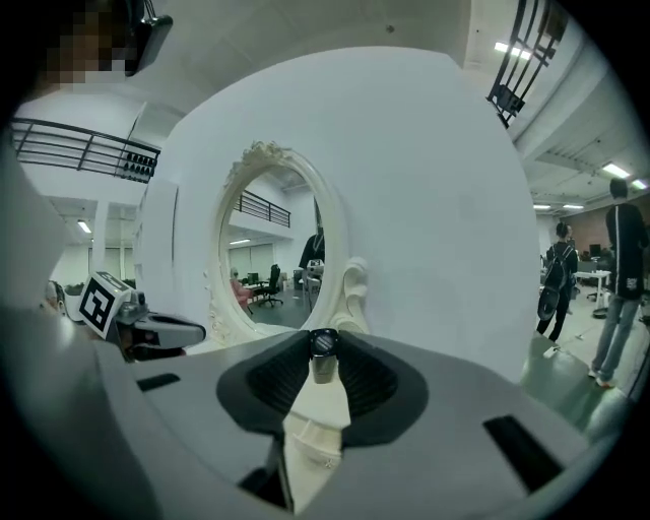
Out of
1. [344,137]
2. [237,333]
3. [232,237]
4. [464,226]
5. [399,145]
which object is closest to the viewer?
[464,226]

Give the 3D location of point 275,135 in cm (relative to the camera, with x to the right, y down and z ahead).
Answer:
(-18.4, -45.4, 46.6)

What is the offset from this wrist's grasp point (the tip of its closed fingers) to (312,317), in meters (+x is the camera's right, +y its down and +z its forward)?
(-0.026, 0.099, 0.267)

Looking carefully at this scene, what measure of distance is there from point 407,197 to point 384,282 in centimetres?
21.6

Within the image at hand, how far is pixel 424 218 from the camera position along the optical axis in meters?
0.321

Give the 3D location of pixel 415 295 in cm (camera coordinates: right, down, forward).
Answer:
(21.5, 8.9, 32.8)

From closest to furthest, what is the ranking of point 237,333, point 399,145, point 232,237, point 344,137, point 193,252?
point 399,145 < point 344,137 < point 237,333 < point 232,237 < point 193,252

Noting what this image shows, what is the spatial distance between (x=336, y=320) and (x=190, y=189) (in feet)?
3.559

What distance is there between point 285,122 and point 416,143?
46.0 centimetres

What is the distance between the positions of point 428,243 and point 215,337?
828 millimetres

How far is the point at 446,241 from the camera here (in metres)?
0.304

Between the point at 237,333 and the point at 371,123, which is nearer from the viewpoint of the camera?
the point at 371,123

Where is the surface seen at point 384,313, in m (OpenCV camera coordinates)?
(0.146, 0.138, 0.353)

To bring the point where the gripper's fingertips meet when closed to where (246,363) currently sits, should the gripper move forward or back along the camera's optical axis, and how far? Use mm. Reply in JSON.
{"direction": "back", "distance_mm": 52}

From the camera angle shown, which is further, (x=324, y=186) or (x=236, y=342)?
(x=236, y=342)

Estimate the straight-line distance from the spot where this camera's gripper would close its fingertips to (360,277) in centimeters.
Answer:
25.4

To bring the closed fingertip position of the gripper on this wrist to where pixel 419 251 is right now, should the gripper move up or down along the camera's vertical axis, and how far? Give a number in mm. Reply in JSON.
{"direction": "up", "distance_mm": 68}

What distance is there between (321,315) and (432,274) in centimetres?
28.3

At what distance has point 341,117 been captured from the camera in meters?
0.383

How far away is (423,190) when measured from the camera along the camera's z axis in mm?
320

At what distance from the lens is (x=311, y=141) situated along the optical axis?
1.365ft

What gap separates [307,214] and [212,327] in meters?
0.591

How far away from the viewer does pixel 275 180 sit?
1.539ft

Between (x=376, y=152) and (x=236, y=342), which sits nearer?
(x=376, y=152)

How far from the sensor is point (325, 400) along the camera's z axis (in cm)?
29.4

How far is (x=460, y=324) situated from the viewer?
28.6 centimetres

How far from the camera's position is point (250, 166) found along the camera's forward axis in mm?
452
